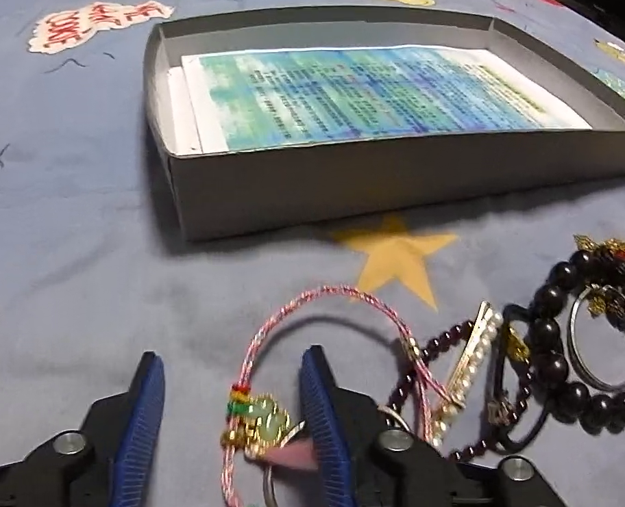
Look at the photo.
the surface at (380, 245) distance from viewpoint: 0.16 m.
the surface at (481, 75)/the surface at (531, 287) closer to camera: The surface at (531, 287).
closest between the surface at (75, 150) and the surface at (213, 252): The surface at (213, 252).
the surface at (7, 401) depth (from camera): 0.10 m.
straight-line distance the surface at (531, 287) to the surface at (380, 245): 0.07 m.
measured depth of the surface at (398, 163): 0.15 m.
